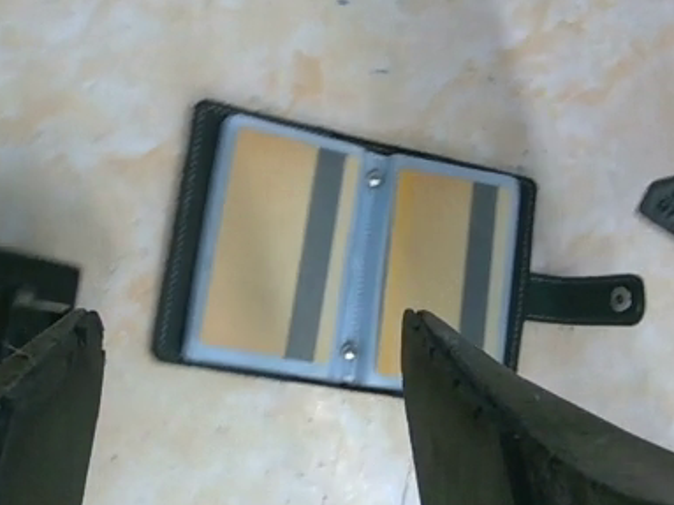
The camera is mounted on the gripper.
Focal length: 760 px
Can you tell me which is farther away, point (293, 127) or point (652, 13)? Answer in a sentence. The farther one is point (652, 13).
How far off is point (113, 146) from whoever took this picture? Tell me briefly. 11.3 in, roughly.
Let me know the depth of point (173, 292). Tell me briefly. 11.2 in.
distance point (293, 127) and point (553, 437)
Tell me briefly. About 9.1 in.
depth from camera for point (208, 102)
Tell me briefly. Roughly 11.6 in.
